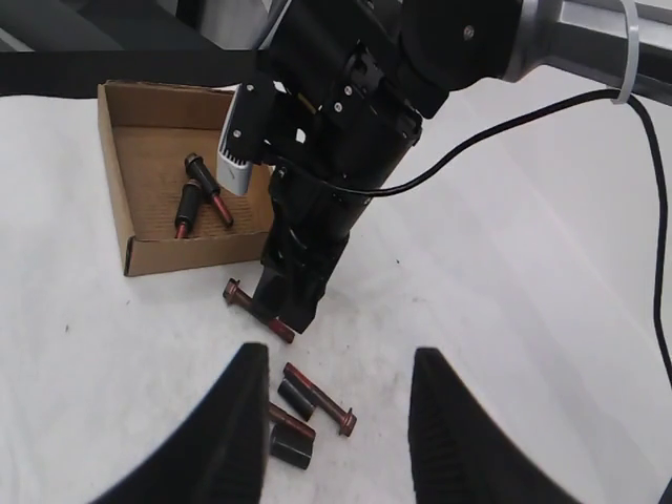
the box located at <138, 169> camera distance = 45 cm
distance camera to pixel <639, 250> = 58 cm
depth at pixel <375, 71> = 29 cm
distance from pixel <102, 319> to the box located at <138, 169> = 15 cm
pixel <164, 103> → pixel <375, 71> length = 26 cm
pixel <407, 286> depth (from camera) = 49 cm
